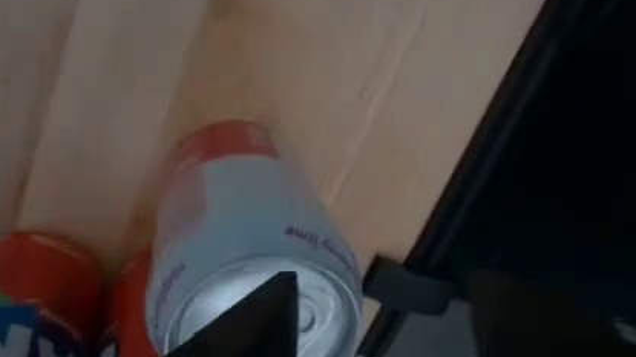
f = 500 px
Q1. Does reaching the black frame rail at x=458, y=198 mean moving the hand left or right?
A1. right

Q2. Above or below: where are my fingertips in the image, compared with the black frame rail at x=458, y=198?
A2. below

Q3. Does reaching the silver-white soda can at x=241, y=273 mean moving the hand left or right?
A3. left

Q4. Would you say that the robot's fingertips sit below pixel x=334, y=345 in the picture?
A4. no

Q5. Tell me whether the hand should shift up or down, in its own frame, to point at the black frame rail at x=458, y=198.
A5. down

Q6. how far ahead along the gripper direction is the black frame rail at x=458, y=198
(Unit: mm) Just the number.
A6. 173

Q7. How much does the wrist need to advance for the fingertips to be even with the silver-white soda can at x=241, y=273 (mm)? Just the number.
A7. 19

